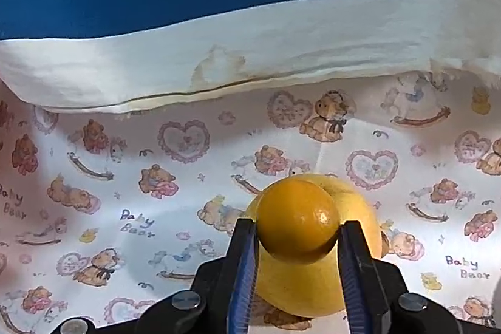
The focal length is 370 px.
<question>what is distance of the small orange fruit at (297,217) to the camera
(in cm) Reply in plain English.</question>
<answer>The small orange fruit at (297,217) has a depth from the camera of 11.5 centimetres.</answer>
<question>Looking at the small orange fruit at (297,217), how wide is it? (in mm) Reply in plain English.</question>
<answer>Side to side, the width of the small orange fruit at (297,217) is about 27 millimetres.</answer>
